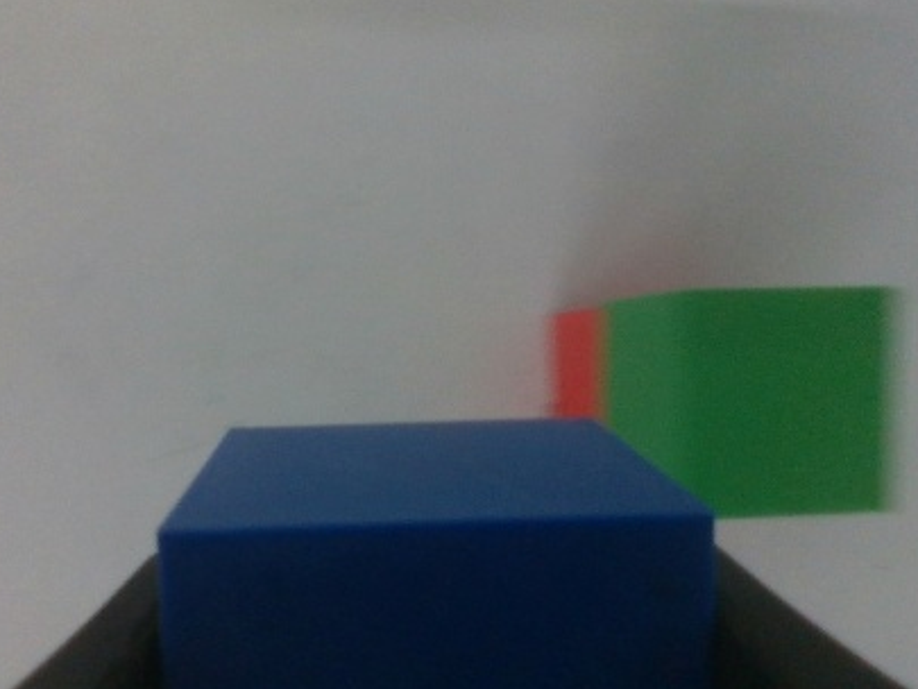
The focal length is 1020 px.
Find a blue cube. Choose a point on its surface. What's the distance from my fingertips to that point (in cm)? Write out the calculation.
Where the fingertips would meet: pixel (442, 609), depth ≈ 11.9 cm
Blue cube: pixel (440, 588), depth ≈ 10.8 cm
Ahead = object depth − fingertip depth = 10.8 − 11.9 = -1.1 cm
Right of the fingertips ≈ 0.0 cm
Down from the fingertips ≈ -0.5 cm
Straight-line distance = √(ahead² + right² + down²) = √((-1.1)² + 0.0² + (-0.5)²) = 1.2 cm
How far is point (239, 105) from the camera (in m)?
0.305
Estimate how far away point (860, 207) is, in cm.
32.2
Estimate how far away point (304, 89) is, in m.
0.306
